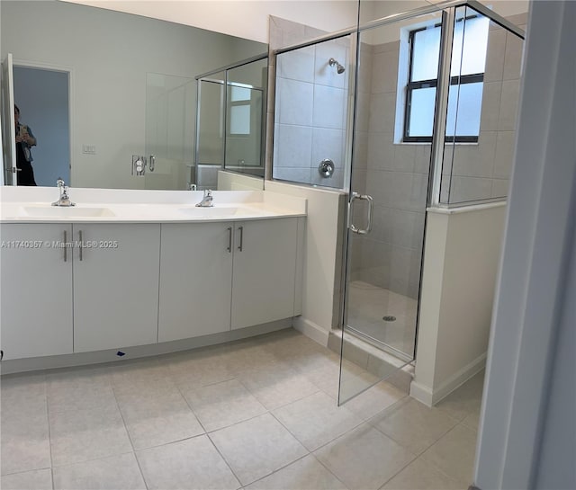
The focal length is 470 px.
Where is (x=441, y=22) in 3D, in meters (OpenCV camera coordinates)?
(0.74, -1.08, 2.28)

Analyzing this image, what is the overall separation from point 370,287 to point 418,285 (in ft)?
0.90

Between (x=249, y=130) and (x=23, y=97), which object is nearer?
(x=23, y=97)

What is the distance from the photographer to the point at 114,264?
247 cm

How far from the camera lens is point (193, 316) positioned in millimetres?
2734

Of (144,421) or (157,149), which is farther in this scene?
(157,149)

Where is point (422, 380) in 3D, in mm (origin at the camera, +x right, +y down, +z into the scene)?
(682, 689, 2396)

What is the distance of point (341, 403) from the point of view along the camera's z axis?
7.48 feet

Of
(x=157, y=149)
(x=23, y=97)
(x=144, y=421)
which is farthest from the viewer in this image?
(x=157, y=149)

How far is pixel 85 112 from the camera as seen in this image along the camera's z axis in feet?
8.80

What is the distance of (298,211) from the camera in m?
3.13

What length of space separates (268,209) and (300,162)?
1.59ft

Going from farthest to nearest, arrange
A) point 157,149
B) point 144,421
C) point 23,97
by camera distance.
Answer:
1. point 157,149
2. point 23,97
3. point 144,421

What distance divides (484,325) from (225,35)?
2.45m

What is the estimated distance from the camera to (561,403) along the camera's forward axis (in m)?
0.37

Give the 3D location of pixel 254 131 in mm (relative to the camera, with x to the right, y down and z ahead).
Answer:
(-242, -811, 3381)

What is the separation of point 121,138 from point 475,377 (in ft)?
8.15

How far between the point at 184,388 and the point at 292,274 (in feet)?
3.45

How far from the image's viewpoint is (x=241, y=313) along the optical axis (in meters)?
2.91

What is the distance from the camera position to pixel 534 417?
0.39 meters

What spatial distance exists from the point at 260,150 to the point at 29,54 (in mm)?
1527

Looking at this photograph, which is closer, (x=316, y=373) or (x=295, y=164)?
(x=316, y=373)

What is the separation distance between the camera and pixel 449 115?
2311 millimetres
